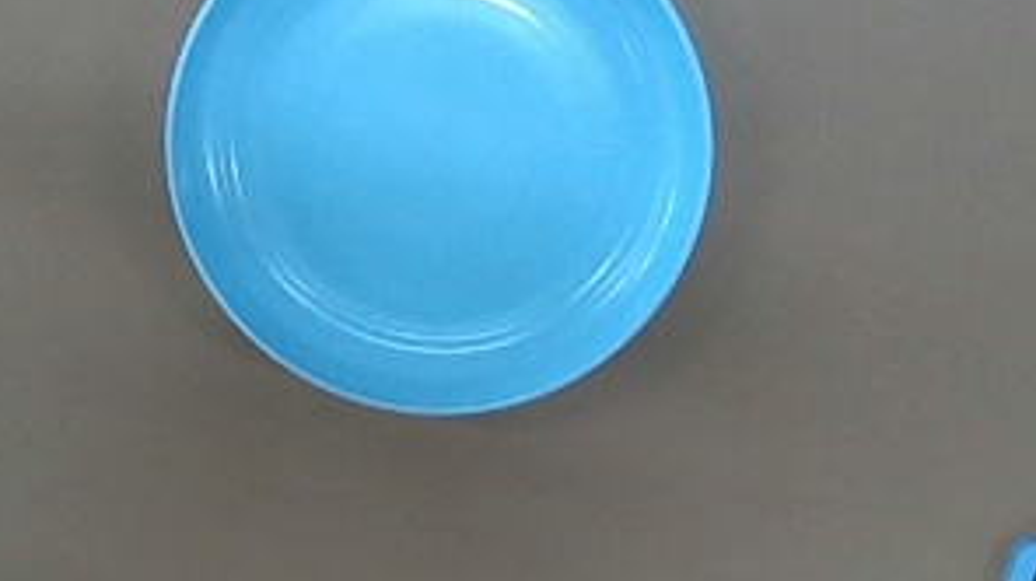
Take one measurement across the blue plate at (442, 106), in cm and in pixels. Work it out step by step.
Physical size: about 19.7 cm
Edges: (166, 143), (712, 143)
Size in pixels = 712 - 166 = 546 px
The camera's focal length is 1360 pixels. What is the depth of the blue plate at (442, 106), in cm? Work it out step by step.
Depth = focal length * physical size / size in pixels = 1360 * 19.7 / 546 = 49.1 cm
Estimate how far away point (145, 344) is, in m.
0.534
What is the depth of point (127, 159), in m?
0.520
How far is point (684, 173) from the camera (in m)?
0.491
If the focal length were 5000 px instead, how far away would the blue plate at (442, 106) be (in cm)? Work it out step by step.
Depth = focal length * physical size / size in pixels = 5000 * 19.7 / 546 = 180.4 cm
